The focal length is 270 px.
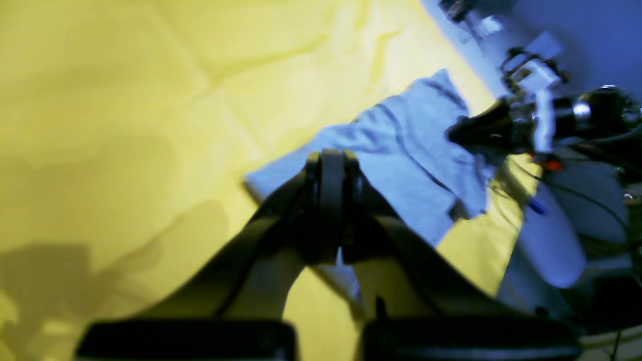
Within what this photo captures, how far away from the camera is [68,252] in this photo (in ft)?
0.53

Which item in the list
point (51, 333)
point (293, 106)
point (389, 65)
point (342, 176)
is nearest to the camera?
point (342, 176)

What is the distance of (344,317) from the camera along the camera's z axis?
0.24 m

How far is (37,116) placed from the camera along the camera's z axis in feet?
0.58

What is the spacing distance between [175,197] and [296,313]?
0.430ft

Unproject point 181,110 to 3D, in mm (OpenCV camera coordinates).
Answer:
(-123, -63, 232)

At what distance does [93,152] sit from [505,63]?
1151 mm

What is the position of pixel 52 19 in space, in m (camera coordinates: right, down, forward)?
(-0.206, -0.123, 0.200)

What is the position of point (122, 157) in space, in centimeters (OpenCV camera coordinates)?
(-14.7, -1.9, 19.5)

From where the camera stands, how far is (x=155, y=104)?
221 millimetres

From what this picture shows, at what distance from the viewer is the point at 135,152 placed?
0.20 metres

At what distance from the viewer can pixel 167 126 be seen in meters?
0.22

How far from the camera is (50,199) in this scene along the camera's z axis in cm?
16.6

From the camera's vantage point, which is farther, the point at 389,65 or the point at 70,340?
the point at 389,65

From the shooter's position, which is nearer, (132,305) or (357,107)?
(132,305)

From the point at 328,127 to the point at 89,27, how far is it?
21.9 cm

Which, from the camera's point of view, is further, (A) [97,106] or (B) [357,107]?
(B) [357,107]

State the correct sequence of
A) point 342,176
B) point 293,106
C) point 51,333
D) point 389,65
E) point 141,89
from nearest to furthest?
point 342,176 < point 51,333 < point 141,89 < point 293,106 < point 389,65

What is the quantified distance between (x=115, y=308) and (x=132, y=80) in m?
0.17

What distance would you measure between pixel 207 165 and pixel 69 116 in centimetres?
9.5

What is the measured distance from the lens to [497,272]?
38.3 cm

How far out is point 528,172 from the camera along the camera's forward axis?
0.58 metres

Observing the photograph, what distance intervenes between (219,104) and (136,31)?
0.293 ft
